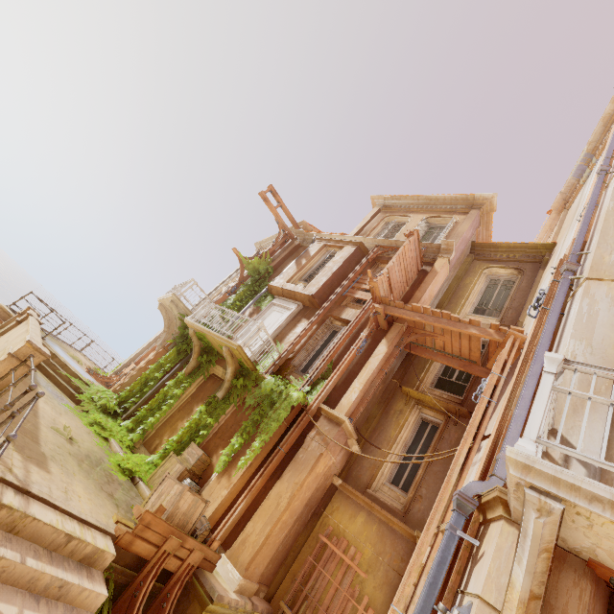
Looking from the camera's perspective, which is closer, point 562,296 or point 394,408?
point 562,296

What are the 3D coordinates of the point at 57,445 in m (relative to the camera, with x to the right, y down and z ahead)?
(-5.34, 2.96, 6.56)

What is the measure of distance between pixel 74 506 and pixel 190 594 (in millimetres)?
2971

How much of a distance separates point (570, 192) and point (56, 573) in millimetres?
20462

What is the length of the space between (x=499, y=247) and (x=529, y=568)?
46.9ft

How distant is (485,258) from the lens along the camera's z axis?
14227 millimetres

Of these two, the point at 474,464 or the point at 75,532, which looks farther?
the point at 474,464

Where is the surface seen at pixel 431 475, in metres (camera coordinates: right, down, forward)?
(3.46, 4.69, 8.55)

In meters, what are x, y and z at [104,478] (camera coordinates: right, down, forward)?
(-4.65, 3.92, 7.03)

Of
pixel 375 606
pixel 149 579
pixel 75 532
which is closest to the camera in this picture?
pixel 75 532

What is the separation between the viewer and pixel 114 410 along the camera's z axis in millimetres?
11734

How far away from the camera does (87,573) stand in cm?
451

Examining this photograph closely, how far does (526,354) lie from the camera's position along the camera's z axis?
4.86 metres

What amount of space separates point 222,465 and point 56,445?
4085 mm

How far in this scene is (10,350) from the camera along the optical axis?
6.07 m

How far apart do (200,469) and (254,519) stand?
2.50 m

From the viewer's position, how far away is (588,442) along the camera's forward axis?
336cm

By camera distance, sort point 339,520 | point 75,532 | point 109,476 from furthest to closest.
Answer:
point 339,520 → point 109,476 → point 75,532

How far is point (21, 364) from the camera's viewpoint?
6.00 meters

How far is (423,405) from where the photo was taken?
10.2 metres

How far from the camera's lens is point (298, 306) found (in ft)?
43.5

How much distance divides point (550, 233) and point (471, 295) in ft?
22.8

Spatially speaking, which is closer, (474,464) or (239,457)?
(474,464)
